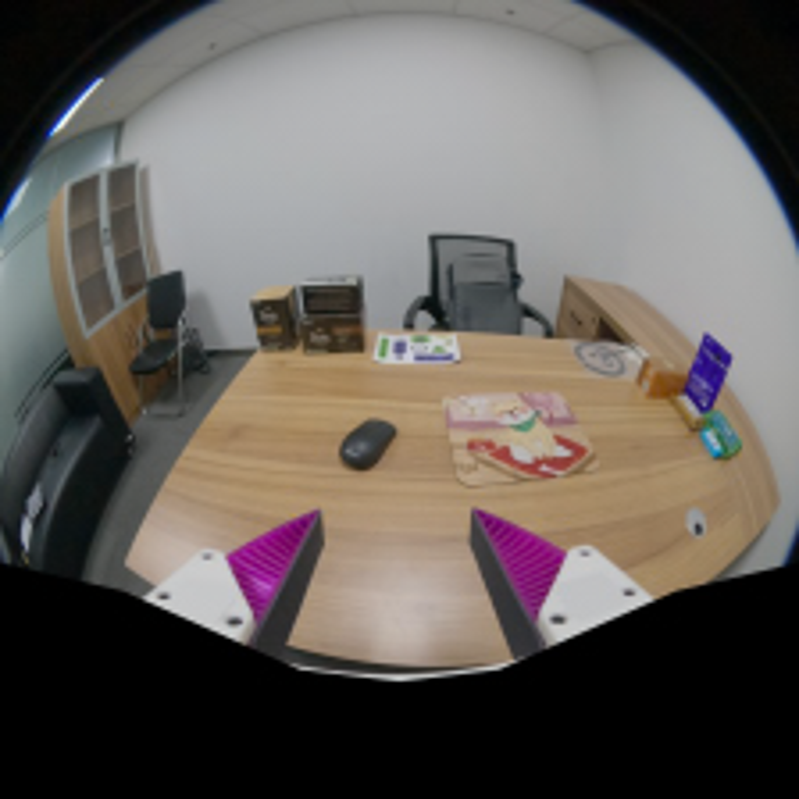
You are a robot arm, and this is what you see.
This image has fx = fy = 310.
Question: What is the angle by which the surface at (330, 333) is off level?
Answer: 87 deg

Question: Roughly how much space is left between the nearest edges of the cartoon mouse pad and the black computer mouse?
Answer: 91 mm

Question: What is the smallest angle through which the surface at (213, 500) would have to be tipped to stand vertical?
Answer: 90 deg

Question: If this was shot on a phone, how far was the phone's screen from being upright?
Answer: 40 deg

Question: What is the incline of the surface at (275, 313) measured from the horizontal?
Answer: 90 deg

